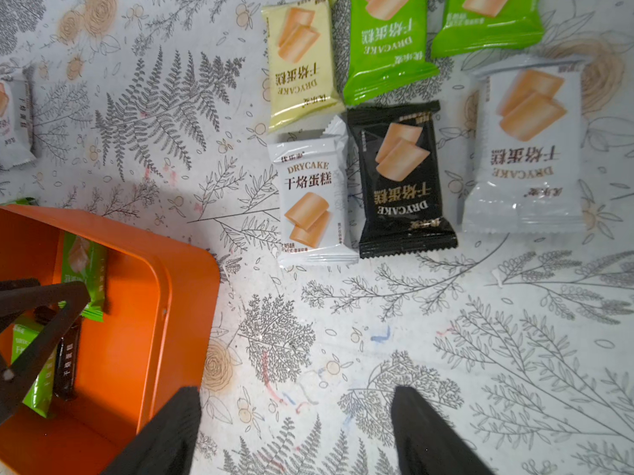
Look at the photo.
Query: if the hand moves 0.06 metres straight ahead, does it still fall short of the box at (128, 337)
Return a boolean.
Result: True
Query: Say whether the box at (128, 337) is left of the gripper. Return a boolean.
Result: True
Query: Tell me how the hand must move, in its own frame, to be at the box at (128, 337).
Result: 0.150 metres left, 0.100 metres down, 0.129 metres forward
